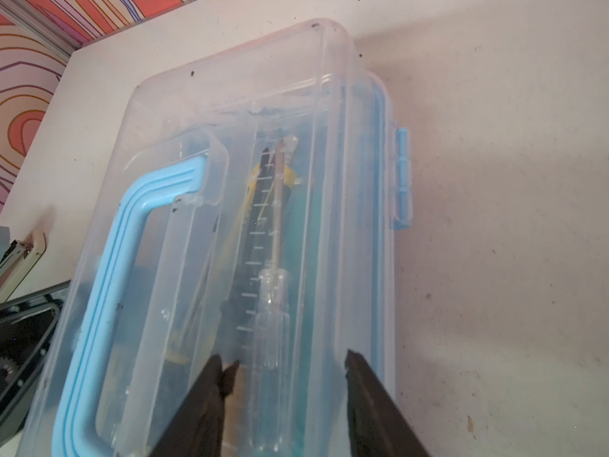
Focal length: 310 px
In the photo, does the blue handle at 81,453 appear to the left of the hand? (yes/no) yes
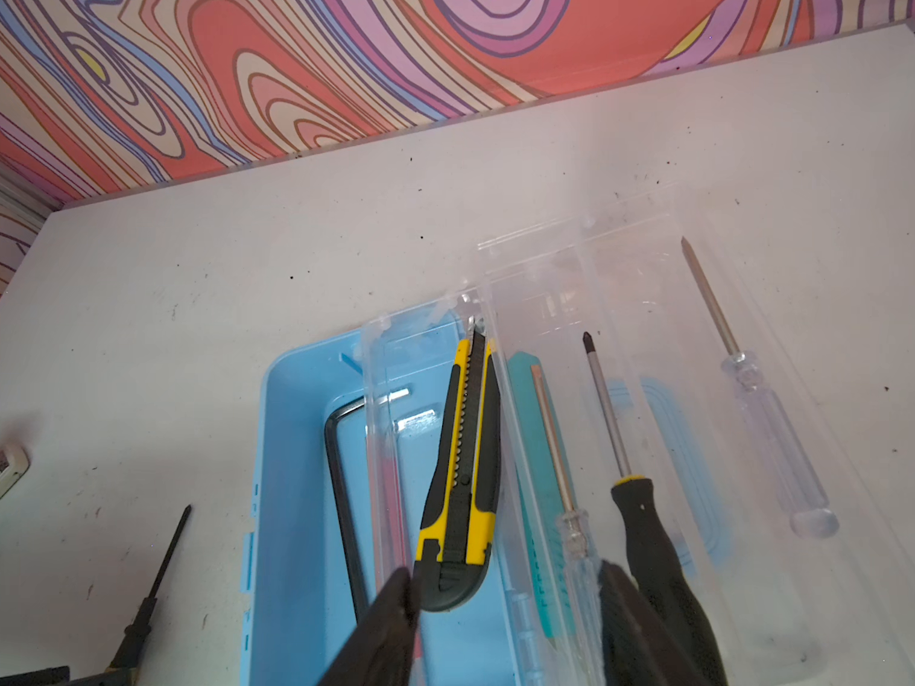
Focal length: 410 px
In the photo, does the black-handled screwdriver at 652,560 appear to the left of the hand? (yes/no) no
